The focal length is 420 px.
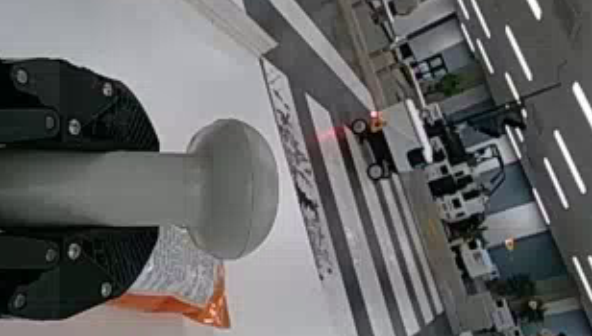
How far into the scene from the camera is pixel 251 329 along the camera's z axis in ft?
1.515

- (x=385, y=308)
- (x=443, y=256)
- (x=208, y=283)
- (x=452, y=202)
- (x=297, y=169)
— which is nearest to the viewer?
(x=208, y=283)

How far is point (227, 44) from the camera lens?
0.699 meters

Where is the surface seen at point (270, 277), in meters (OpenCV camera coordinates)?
(-0.034, 0.143, 0.540)

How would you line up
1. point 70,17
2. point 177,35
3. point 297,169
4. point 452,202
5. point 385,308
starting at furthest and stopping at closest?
point 452,202 > point 385,308 > point 297,169 > point 177,35 > point 70,17

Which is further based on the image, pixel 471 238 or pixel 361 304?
pixel 471 238

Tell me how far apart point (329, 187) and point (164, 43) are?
9.472ft

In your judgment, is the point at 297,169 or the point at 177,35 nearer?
the point at 177,35

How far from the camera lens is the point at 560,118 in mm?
7198

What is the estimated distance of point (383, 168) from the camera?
472.1 cm

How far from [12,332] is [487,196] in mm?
10698

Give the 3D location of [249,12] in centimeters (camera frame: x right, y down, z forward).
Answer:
(-35.0, -114.9, 312.6)

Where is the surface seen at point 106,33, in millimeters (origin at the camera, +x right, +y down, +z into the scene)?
(-199, -141, 439)

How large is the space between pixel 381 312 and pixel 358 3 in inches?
266.58

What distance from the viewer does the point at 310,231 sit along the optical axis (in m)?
2.686

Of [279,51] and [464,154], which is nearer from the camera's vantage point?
[279,51]

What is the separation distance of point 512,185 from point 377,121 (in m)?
11.306

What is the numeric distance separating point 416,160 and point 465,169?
19.278 feet

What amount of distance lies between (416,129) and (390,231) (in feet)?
3.816

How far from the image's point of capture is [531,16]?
672.0 centimetres

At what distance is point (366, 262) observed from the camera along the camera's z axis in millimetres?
3472

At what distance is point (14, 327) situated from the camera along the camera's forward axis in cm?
24.8

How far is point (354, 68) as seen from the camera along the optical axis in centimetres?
660.2
